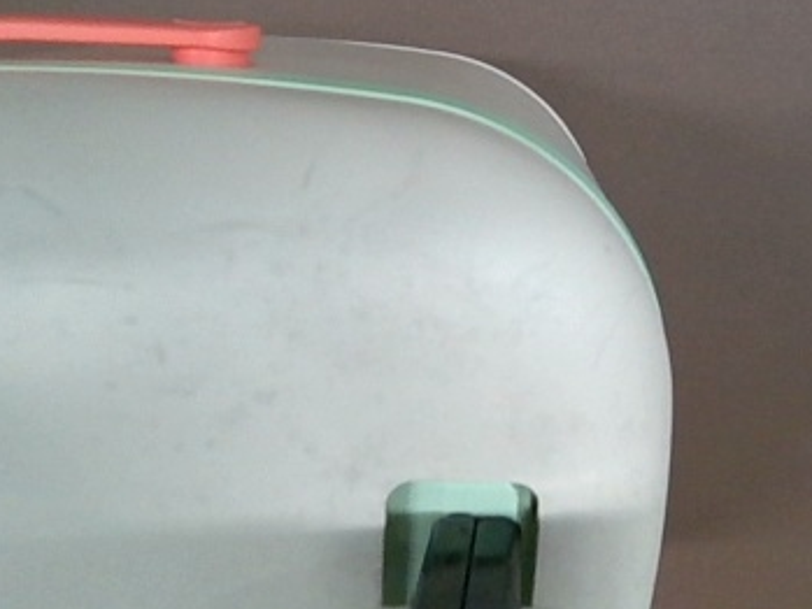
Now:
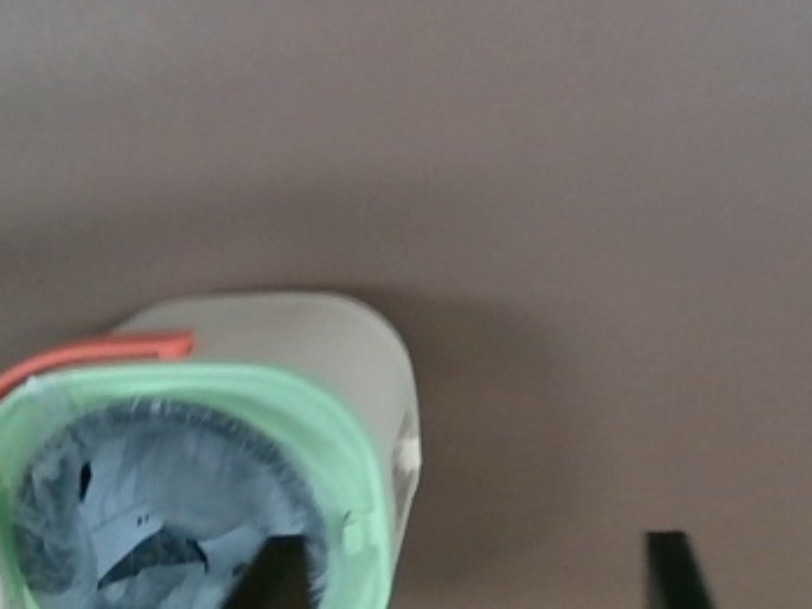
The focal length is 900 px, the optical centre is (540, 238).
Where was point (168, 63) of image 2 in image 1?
out of view
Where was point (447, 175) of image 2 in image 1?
out of view
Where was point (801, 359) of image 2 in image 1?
out of view
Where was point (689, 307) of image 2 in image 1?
out of view
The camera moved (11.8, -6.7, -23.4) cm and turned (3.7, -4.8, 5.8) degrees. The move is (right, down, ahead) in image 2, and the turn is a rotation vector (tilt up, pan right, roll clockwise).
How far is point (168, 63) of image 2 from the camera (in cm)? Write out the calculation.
Same point in image 1: out of view, so can't triangulate
Depth by eye ~ 51.8 cm
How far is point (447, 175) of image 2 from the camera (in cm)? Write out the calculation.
Same point in image 1: out of view, so can't triangulate
Depth by eye ~ 52.7 cm
